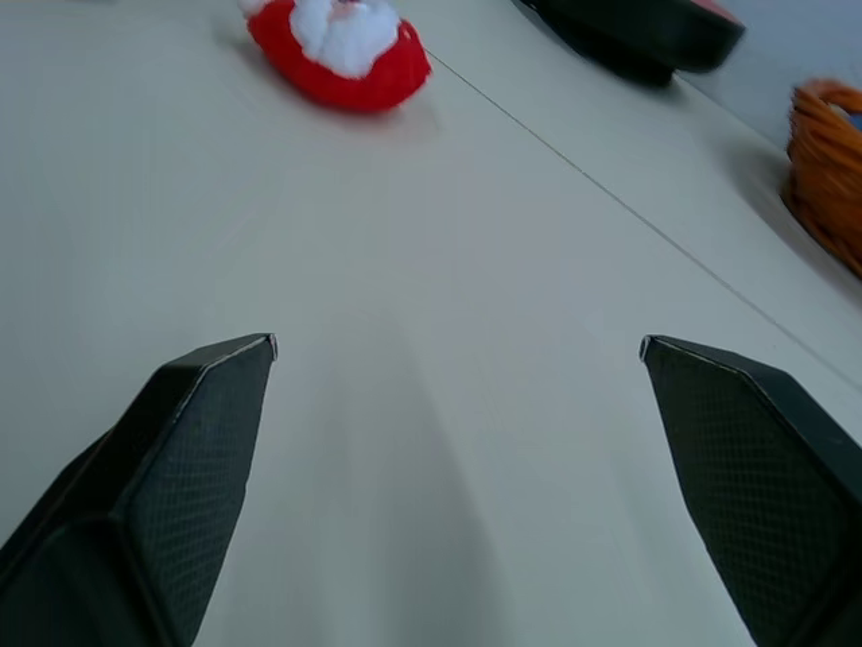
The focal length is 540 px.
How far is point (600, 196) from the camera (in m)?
0.301
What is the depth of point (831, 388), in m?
0.259
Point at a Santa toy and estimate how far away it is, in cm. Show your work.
Position in the image: (348, 53)
Edge pixels: (267, 56), (426, 56)
Size in the image = 426 - 267 = 159 px
Real size ≈ 6.9 cm
Depth = focal length × real size / size in the image = 540 × 6.9 / 159 = 23.4 cm
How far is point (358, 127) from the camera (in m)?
0.248
